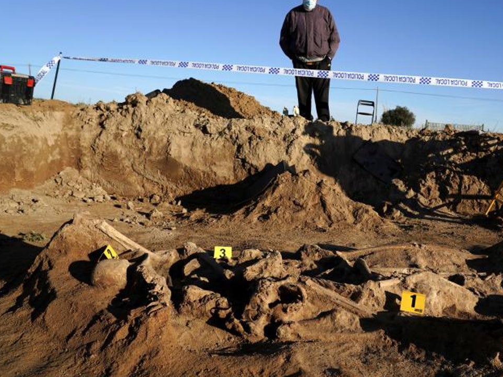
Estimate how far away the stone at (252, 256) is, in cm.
484.4
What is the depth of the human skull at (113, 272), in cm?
398.2
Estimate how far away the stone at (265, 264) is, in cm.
429.3
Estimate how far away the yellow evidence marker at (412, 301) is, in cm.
399.0
